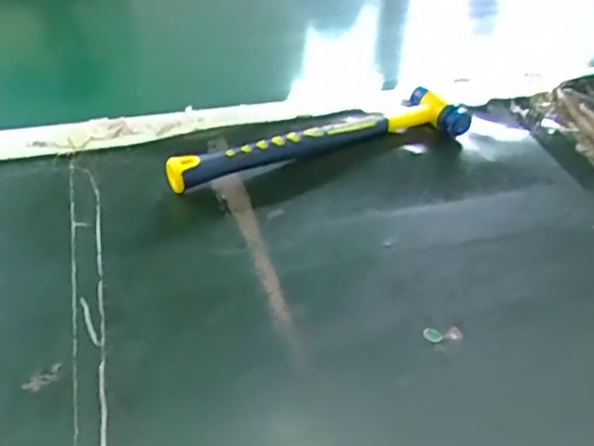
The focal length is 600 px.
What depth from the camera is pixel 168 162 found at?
41.8 centimetres

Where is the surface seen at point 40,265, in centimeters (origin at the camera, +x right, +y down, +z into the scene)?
(-15.7, 2.6, 36.6)

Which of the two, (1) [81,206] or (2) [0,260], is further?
(1) [81,206]

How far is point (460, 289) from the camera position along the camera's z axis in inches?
14.81

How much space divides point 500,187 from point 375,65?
0.909 m

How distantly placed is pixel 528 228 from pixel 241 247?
0.200m

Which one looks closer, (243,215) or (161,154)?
(243,215)

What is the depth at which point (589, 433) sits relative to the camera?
0.379 metres

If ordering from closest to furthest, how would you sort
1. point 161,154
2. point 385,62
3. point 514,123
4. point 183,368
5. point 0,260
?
point 183,368
point 0,260
point 161,154
point 514,123
point 385,62

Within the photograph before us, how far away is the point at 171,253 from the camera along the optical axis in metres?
0.384

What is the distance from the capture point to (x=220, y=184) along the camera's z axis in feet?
1.415

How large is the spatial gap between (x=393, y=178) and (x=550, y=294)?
140 millimetres

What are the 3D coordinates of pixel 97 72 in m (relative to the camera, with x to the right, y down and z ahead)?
(-0.500, -0.379, 1.506)

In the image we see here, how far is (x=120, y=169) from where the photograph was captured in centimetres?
44.5

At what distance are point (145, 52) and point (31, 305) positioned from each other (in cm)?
115.3

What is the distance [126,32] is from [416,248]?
1.158m

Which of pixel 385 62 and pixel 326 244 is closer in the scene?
pixel 326 244

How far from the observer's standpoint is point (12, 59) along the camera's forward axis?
1529 mm

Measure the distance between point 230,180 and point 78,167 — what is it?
113 mm

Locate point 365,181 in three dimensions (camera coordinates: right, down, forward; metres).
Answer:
(0.051, -0.031, 0.447)

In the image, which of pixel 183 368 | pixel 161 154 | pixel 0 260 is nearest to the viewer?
pixel 183 368

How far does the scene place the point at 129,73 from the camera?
57.81 inches

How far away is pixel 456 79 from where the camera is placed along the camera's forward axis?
1.248m
